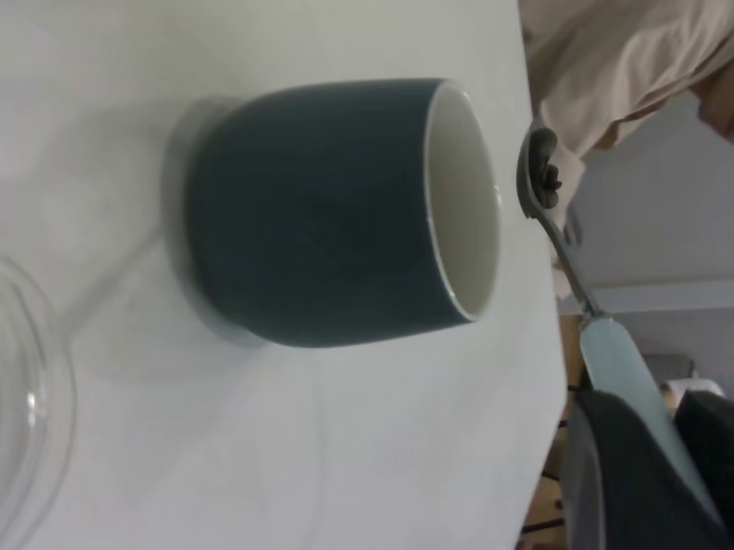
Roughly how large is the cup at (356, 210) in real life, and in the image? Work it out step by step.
True size: about 11.7 cm
Edge pixels: (186, 236), (495, 190)
Size in the image = sqrt((495 - 186)^2 + (236 - 190)^2) = 312 px
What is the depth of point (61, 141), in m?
0.200
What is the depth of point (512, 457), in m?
0.592
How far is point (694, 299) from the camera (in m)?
1.547
